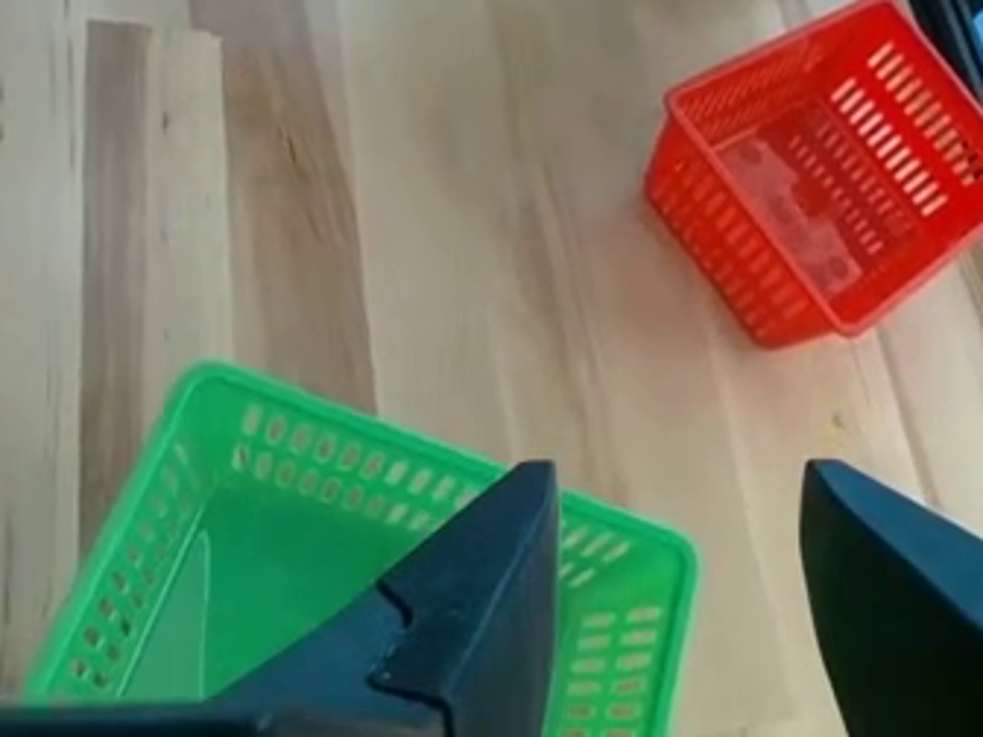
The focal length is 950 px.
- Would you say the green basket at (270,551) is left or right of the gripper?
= left
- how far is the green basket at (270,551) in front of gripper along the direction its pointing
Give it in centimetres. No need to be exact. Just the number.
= 15
